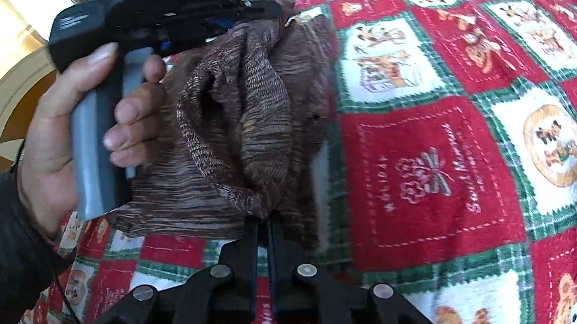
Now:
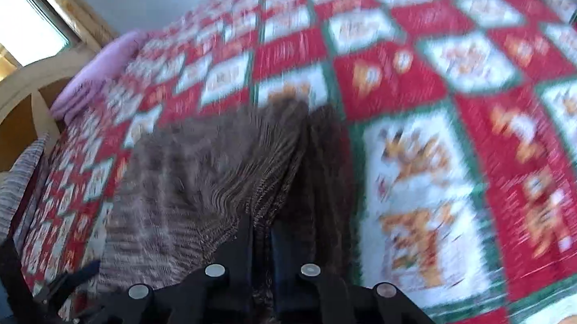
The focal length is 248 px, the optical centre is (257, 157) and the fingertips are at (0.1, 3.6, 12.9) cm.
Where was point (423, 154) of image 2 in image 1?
[387, 34]
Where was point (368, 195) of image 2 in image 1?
[347, 52]
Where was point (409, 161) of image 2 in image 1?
[378, 39]
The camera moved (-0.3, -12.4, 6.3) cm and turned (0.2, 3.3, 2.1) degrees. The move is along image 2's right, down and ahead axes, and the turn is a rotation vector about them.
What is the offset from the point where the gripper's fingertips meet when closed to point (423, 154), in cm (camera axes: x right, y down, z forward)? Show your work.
Same point in image 1: (387, 34)
Lens distortion: too large to triangulate
Depth by eye ≈ 14.4 cm
Right of the camera ≈ 11.5 cm
Down from the camera ≈ -0.2 cm
Offset = (right, down, depth) - fingertips = (11.5, -0.2, 14.4) - (0.1, 3.6, 12.9) = (11.4, -3.8, 1.5) cm
Between the fingers? no
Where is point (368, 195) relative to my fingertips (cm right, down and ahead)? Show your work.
Same point in image 1: (347, 52)
Lens distortion: too large to triangulate
Depth by eye ≈ 14.9 cm
Right of the camera ≈ 7.2 cm
Down from the camera ≈ 2.5 cm
Offset = (right, down, depth) - fingertips = (7.2, 2.5, 14.9) - (0.1, 3.6, 12.9) = (7.1, -1.1, 2.0) cm
Between the fingers? no
